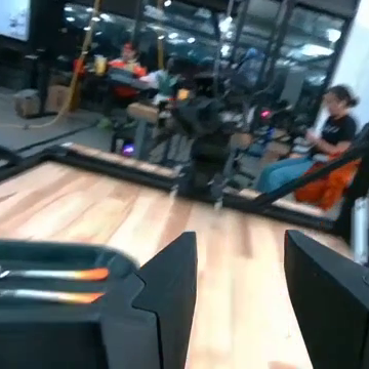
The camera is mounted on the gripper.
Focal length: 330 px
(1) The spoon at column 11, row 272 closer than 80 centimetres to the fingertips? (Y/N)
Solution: Y
